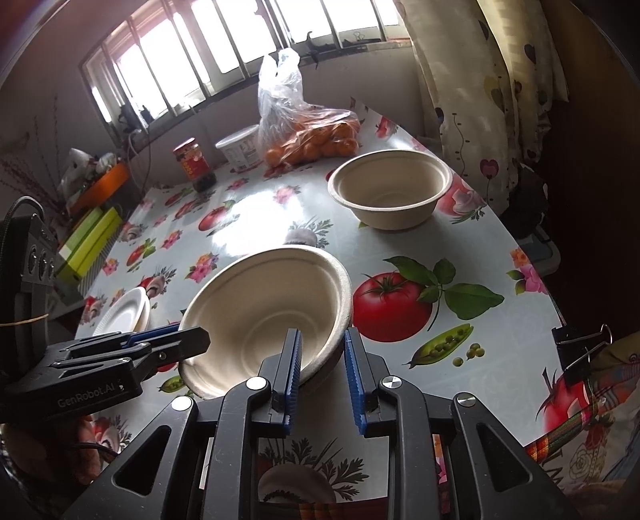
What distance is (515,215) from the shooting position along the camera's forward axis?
0.471m

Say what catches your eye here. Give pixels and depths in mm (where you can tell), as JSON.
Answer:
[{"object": "beige paper bowl", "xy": [264, 304], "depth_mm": 203}, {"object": "binder clip", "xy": [579, 349]}, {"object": "curtain", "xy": [499, 100]}]

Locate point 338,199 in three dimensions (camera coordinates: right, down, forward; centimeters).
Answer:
(1.8, -6.9, 22.6)

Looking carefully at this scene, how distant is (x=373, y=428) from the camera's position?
0.065m

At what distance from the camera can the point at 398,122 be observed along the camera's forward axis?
615 mm

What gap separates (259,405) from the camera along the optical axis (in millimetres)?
71

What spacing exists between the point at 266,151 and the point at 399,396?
20.02 inches

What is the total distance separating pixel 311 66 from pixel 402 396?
29.75 inches

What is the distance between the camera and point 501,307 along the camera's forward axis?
0.157 meters

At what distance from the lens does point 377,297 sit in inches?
8.02

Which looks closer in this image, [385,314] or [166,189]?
[385,314]

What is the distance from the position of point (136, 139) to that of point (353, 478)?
3.445ft

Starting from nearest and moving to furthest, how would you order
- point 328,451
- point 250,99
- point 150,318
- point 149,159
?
point 328,451 → point 150,318 → point 250,99 → point 149,159

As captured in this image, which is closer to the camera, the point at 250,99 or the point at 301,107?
the point at 301,107

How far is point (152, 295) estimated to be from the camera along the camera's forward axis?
32.0 cm

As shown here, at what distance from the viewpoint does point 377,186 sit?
0.933ft

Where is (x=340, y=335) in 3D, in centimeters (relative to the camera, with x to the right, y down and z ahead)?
(1.1, 3.2, 12.2)

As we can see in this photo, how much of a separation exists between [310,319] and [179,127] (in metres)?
0.803
